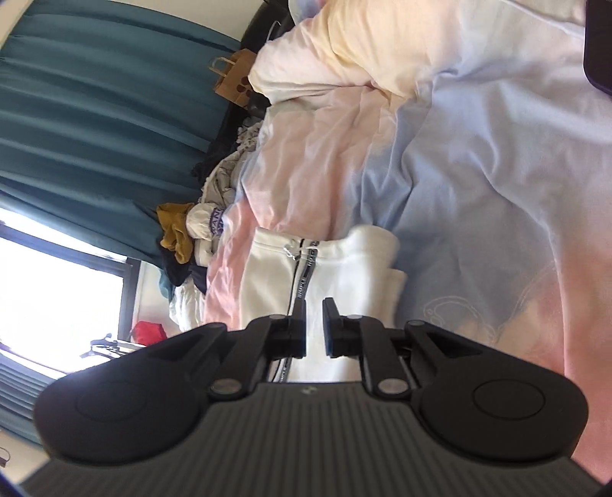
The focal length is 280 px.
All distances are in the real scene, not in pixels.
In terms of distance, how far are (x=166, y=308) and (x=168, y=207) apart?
623 millimetres

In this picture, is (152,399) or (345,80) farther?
(345,80)

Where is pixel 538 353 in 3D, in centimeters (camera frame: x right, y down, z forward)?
(13.0, 6.7, 11.4)

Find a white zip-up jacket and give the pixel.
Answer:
[344, 275]

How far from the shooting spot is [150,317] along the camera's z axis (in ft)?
4.629

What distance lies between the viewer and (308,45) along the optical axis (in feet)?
1.180

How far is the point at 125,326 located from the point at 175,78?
149.1 cm

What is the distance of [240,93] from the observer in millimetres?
1286

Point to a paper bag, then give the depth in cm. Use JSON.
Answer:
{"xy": [233, 80], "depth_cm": 122.4}

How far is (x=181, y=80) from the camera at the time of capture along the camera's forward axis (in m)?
1.335

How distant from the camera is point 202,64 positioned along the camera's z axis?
137.8 cm

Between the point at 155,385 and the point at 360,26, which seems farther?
the point at 360,26

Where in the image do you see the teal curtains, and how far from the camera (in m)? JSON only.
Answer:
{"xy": [96, 115], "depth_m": 1.120}

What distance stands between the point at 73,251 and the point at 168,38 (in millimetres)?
1404

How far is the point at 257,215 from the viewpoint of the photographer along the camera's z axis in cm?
42.9

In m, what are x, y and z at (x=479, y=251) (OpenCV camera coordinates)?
(0.114, 0.010, 0.170)

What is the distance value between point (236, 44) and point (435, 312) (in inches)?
73.61

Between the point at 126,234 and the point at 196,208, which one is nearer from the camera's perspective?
the point at 196,208

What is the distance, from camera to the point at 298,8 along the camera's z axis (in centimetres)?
50.7

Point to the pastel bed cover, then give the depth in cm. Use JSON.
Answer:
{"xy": [478, 191], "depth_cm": 17.9}

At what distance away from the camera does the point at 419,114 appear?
0.852 feet
